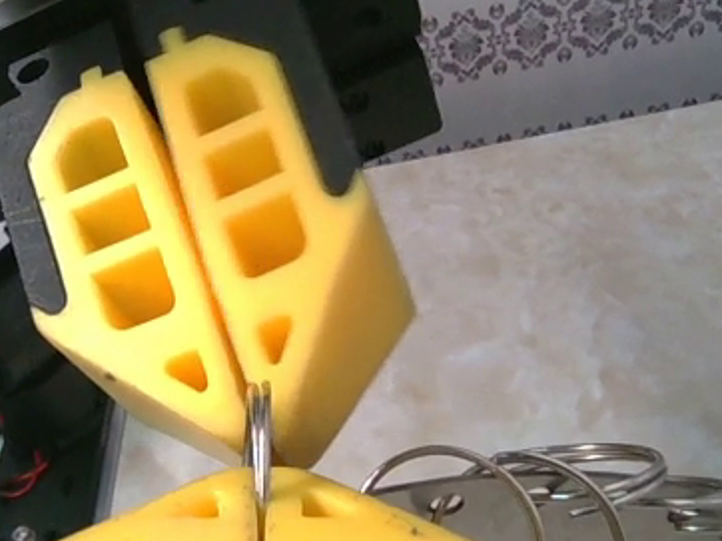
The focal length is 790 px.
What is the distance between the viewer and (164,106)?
0.116 metres

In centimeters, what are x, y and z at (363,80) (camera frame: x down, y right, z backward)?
(-3.9, 0.0, -16.2)

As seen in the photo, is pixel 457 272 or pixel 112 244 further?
pixel 457 272

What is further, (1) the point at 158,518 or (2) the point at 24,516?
(2) the point at 24,516

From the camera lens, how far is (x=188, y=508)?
8.1 centimetres

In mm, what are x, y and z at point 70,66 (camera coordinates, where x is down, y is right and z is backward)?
(-34, -49, -126)

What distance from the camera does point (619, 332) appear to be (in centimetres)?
52.5

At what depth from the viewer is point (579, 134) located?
0.710 m

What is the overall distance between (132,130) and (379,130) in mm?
69

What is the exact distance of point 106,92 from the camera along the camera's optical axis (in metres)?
0.120

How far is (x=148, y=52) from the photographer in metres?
0.120

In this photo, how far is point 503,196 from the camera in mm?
655

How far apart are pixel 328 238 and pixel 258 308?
0.013 meters

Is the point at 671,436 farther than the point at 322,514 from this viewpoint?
Yes

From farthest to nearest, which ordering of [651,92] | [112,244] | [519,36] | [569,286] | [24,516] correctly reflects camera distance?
[651,92] > [519,36] > [569,286] > [24,516] > [112,244]

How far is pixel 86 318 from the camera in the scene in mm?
110

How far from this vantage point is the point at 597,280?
1.853 feet

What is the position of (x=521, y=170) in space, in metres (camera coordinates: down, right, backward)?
(-0.085, 0.134, -0.679)

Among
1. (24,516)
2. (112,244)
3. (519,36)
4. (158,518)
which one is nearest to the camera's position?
(158,518)

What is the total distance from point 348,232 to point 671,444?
40.0cm

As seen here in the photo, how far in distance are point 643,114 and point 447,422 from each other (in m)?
0.450

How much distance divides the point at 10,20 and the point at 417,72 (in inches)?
3.22

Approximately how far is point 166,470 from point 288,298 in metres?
0.410
